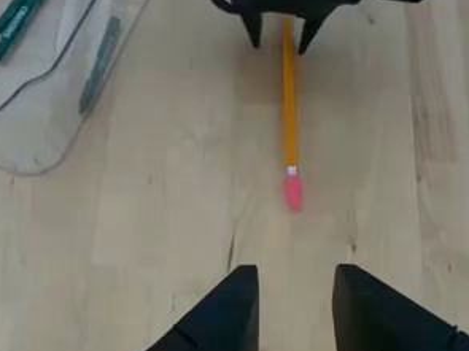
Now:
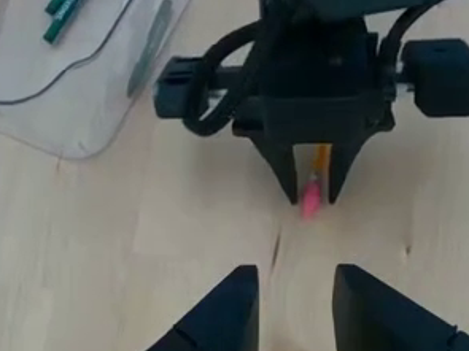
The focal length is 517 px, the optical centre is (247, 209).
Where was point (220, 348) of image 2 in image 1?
on the gripper
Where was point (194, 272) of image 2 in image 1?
[153, 279]
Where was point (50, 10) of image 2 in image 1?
out of view
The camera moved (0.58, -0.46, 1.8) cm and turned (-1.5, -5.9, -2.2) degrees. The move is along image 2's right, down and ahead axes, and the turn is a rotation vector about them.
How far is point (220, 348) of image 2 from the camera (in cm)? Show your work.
In image 1: it moves with the camera, so can't triangulate
Depth by eye ≈ 7.1 cm
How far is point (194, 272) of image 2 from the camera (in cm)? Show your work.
In image 1: (153, 279)
Lens distortion: small
Without the rotation = (153, 279) rotated by (1.5, 5.9, 2.2) degrees = (205, 262)
Shift in x = 205 - 194 = 11 px
Pixels from centre = 205 - 247 = -42 px
Depth = (focal length · move right - pixels from centre · move ahead) / shift = (517 · 0.58 - (-42) · 1.8) / 11 = (299.86 - (-75.6)) / 11 = 375.46 / 11 = 34.1 cm
